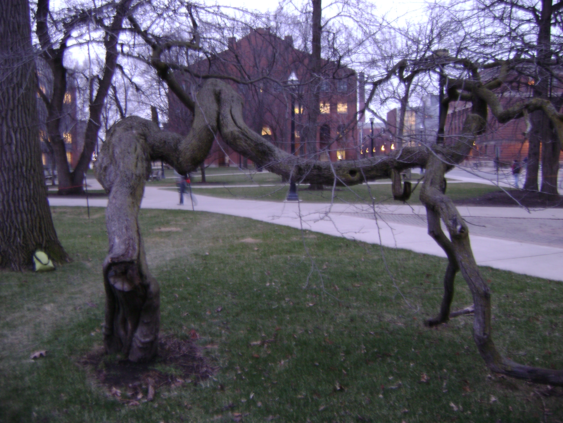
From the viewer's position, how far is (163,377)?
163 inches

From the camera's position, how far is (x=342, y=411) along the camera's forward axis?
3.65 m

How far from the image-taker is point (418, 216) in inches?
501

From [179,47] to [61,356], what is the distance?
385 cm

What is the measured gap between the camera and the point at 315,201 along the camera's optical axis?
647 inches

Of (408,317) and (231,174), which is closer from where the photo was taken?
(408,317)

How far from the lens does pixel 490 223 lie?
11.9m

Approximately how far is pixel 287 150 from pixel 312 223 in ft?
12.8

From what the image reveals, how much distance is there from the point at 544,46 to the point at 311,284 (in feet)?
14.2

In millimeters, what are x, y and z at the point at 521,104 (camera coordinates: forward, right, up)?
(4180, 2242, 1000)

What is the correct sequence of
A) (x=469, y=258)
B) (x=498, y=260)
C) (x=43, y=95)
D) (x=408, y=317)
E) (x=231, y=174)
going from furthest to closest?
(x=231, y=174), (x=43, y=95), (x=498, y=260), (x=408, y=317), (x=469, y=258)

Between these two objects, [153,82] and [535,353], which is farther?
[153,82]

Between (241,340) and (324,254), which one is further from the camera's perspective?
(324,254)

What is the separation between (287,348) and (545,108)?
3.35 m

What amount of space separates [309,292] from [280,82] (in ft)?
9.71

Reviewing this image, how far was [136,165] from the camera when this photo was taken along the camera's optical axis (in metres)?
4.27

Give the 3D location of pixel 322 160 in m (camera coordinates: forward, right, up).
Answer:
(4.55, 0.42, 0.51)

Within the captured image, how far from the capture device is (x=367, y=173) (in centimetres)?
426

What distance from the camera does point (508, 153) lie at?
17.4 ft

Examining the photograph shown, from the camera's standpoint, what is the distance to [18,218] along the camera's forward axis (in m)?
7.15

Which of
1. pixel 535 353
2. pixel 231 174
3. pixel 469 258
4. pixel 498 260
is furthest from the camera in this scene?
pixel 231 174

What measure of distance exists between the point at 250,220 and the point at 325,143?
24.0 feet

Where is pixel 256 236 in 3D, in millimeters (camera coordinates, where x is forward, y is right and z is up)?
(10305, -585, -585)
